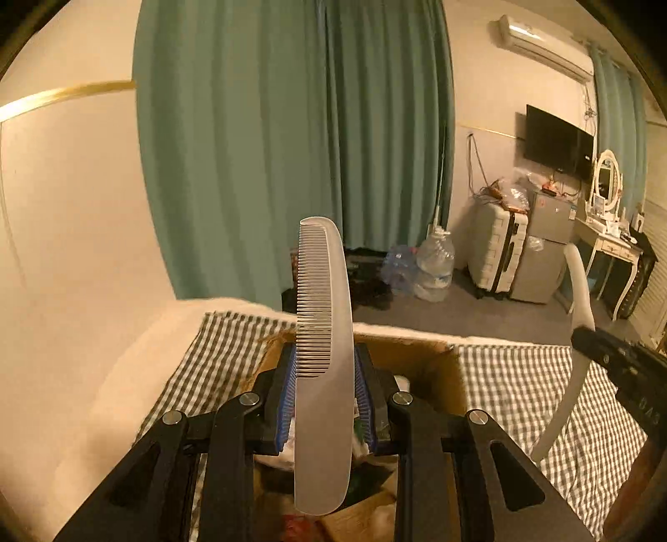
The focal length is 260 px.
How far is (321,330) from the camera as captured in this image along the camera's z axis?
0.12 meters

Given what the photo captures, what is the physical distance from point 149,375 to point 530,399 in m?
0.72

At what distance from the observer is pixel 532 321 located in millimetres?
1318

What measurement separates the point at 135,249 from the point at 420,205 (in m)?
1.88

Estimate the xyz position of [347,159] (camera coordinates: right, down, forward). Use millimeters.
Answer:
(182, -959, 1763)

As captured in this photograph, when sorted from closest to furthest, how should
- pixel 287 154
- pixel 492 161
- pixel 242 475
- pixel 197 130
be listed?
pixel 242 475, pixel 197 130, pixel 287 154, pixel 492 161

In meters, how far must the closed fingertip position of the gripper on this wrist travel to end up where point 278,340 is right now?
0.19

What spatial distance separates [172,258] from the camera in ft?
2.30

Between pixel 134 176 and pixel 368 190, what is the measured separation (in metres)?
1.73

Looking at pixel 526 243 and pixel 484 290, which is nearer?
pixel 526 243

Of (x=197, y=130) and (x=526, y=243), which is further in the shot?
(x=526, y=243)

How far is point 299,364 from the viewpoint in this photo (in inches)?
4.37

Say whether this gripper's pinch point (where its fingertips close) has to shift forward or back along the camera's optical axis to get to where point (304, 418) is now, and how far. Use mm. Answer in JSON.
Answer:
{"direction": "back", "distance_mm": 31}

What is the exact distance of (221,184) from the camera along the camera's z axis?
77.1 centimetres

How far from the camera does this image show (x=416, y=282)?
1546 millimetres

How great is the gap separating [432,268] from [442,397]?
4.329 feet

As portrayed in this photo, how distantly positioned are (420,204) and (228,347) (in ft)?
5.91

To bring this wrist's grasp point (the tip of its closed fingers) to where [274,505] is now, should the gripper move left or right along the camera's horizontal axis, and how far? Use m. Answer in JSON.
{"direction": "left", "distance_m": 0.058}

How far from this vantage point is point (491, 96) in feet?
3.75

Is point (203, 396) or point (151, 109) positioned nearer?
point (203, 396)

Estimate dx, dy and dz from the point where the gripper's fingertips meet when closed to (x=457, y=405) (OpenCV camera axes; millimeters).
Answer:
(138, 86, 87)

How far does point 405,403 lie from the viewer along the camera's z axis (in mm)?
72

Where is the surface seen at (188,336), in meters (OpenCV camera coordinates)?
(-0.286, 0.105, 0.487)

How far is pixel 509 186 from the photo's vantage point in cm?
127.9

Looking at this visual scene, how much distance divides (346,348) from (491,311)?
1.74m

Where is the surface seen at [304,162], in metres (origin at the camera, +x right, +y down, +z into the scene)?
(-0.109, -0.754, 1.427)

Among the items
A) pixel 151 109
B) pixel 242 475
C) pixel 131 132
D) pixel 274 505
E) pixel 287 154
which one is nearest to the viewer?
pixel 242 475
